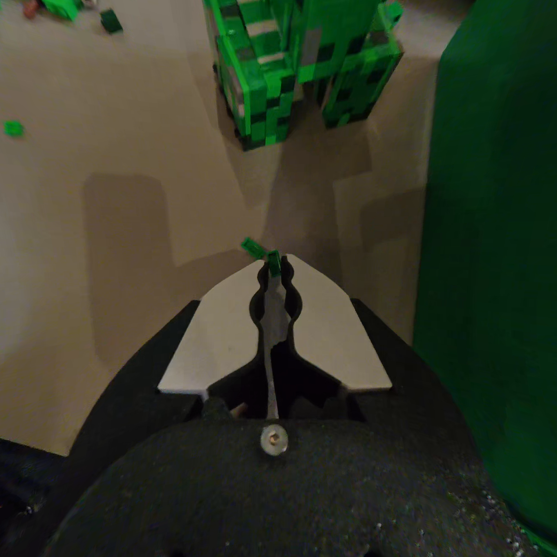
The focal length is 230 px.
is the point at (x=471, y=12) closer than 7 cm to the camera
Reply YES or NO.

NO

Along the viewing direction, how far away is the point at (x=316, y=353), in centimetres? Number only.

7.3

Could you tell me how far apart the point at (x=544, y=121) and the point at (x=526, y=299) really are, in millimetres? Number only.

71

